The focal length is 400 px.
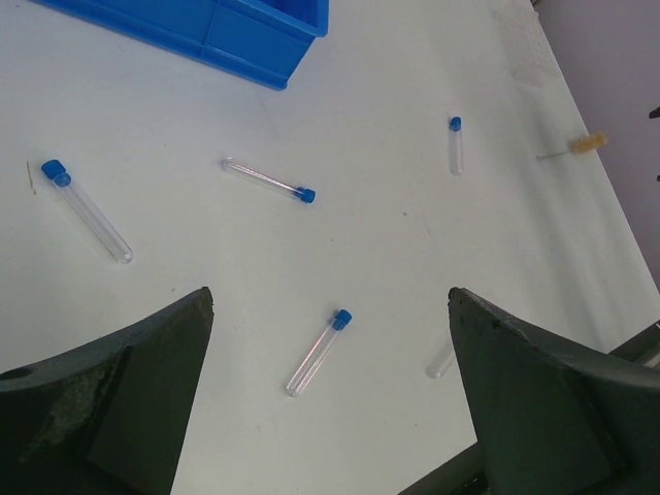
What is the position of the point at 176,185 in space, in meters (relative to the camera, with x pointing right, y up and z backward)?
(-0.129, 0.054, -0.330)

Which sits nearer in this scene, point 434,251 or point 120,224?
point 120,224

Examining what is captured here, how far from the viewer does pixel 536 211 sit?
58.3 centimetres

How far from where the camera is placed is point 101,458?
0.258 feet

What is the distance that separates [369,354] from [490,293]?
0.631ft

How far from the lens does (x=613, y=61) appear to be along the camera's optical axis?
764 millimetres

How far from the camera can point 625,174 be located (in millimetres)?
775

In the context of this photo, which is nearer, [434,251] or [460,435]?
[460,435]

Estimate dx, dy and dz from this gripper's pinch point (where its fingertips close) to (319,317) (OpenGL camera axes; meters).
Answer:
(-0.011, -0.041, -0.210)

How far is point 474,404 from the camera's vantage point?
12.1 cm

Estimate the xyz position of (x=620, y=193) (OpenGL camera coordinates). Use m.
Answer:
(0.565, 0.113, -0.786)

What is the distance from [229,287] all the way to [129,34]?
237 millimetres

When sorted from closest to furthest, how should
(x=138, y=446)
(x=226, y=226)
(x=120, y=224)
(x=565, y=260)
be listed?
(x=138, y=446)
(x=120, y=224)
(x=226, y=226)
(x=565, y=260)

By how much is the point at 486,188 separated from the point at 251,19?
35.9 cm

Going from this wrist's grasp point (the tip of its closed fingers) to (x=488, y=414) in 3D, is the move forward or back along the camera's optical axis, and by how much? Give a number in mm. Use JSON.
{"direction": "back", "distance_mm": 38}

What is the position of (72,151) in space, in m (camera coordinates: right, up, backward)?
(-0.195, 0.074, -0.298)

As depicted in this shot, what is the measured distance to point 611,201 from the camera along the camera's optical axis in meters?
0.714

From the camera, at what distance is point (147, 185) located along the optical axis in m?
0.318

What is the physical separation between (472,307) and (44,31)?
0.381 metres

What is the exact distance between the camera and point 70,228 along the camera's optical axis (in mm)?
282

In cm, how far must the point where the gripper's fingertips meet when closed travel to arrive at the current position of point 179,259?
20.2

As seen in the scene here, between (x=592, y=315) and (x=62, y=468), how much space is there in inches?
26.09

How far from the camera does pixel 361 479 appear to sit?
0.335 m

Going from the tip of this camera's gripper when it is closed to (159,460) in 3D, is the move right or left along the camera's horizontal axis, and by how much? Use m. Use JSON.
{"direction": "left", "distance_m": 0.044}

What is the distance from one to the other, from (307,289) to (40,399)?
0.984 feet

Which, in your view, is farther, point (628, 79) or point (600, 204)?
point (628, 79)

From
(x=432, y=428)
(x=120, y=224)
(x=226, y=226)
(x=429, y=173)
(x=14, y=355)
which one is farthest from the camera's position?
(x=429, y=173)
